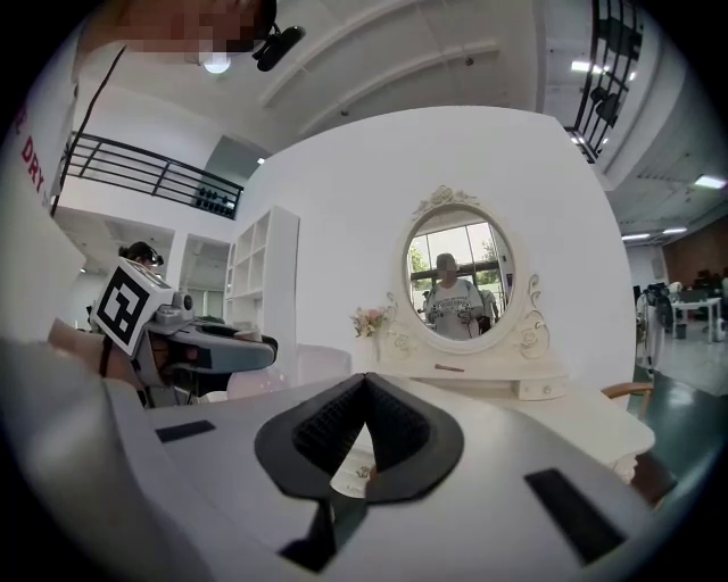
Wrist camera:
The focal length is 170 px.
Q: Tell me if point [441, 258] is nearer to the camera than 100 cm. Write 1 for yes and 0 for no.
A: 1
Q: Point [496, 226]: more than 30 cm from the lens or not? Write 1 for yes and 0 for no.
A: 1
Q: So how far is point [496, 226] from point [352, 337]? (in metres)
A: Estimated: 0.859 m.
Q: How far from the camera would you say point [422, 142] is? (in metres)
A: Its depth is about 0.800 m.
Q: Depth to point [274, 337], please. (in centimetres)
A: That's 106.1 cm.
